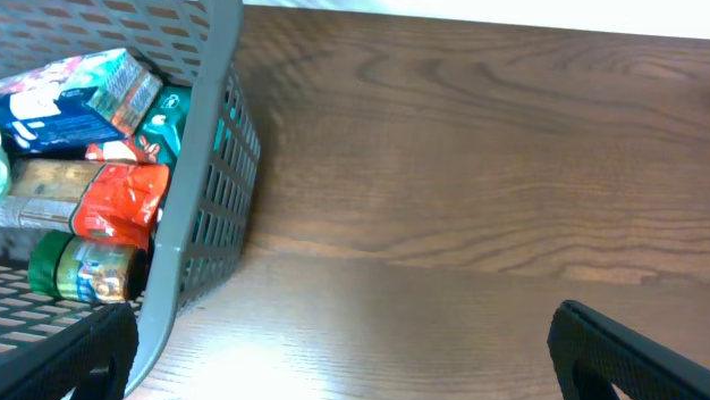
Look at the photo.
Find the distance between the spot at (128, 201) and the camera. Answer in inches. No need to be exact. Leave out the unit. 14
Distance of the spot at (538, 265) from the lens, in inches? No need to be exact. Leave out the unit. 19
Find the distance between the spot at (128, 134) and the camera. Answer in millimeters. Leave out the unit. 351
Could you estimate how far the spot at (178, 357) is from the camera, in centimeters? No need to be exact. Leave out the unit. 45
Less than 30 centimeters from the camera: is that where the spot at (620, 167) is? No.
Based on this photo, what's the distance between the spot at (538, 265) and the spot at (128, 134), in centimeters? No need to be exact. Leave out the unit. 49
